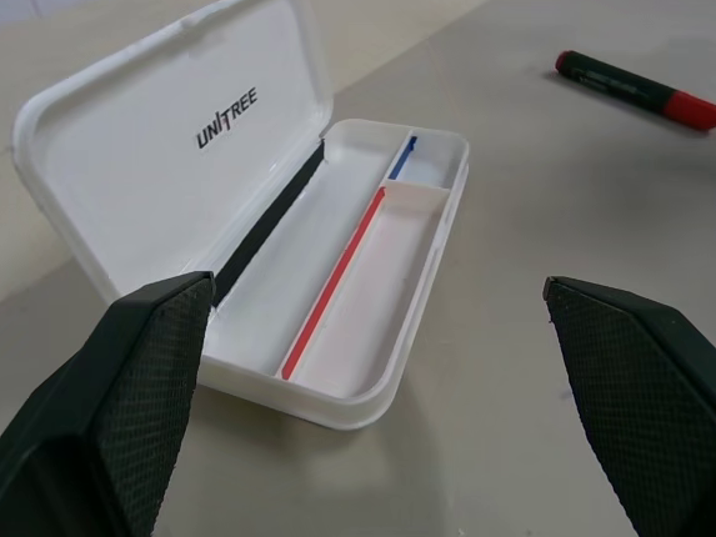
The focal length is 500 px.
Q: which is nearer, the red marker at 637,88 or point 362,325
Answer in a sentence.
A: Of the red marker at 637,88 and point 362,325, nearest the camera position is point 362,325.
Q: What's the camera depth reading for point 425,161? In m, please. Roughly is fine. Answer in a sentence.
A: The distance from the camera to point 425,161 comes out to 0.30 m.
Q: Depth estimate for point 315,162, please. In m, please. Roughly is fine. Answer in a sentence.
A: From where the picture was taken, point 315,162 is about 0.29 m away.
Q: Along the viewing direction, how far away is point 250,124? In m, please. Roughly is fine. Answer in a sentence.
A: The z-distance from the camera to point 250,124 is 0.23 m.
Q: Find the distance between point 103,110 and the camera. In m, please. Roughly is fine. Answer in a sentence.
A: The camera depth at point 103,110 is 0.15 m.
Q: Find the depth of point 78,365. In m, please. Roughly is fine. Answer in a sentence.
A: The depth of point 78,365 is 0.06 m.
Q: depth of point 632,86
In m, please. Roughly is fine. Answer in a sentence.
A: The camera is separated from point 632,86 by 0.39 m.
